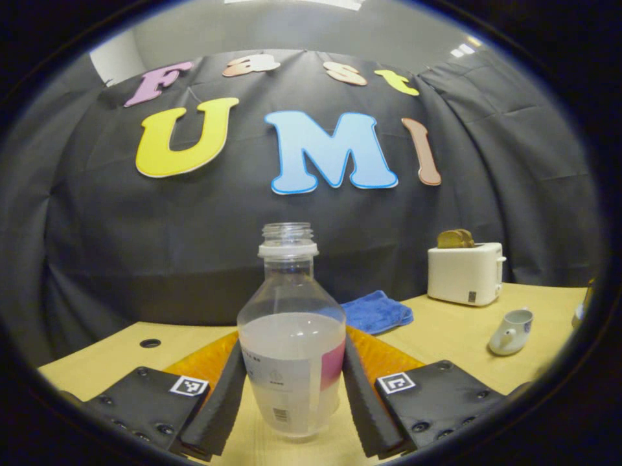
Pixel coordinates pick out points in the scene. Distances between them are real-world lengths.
The vector from pixel 424,104 to pixel 304,108 has a length of 678 mm.
Relative to the camera, pixel 424,104 sits at a depth of 731 mm.
Pixel 236,250 lies at a distance from pixel 324,174 of about 330 mm.
The distance from the camera to pixel 119,237 is 417 mm.
From where the picture was taken, pixel 236,250 is about 493 mm away.
